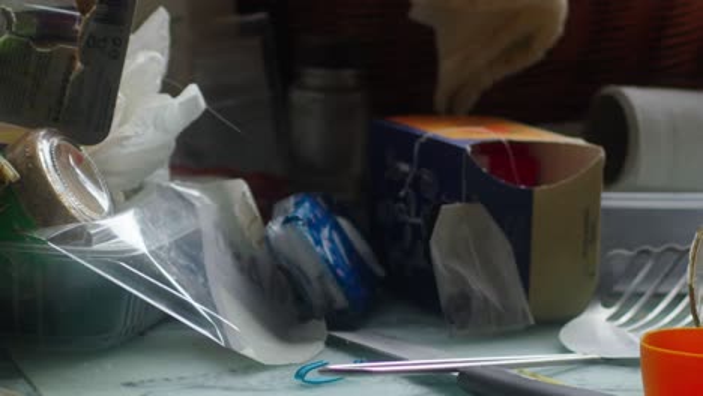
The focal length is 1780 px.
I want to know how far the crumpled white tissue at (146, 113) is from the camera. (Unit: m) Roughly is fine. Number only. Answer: 0.90
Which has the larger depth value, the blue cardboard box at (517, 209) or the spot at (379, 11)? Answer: spot at (379, 11)
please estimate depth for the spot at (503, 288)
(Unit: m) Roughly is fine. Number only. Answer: 0.90
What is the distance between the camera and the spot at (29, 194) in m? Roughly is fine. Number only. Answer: 0.82
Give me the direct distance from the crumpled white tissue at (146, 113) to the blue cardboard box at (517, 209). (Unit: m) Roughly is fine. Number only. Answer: 0.19
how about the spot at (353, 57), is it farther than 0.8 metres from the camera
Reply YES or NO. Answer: YES.
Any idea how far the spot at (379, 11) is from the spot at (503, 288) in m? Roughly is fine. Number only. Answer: 0.24
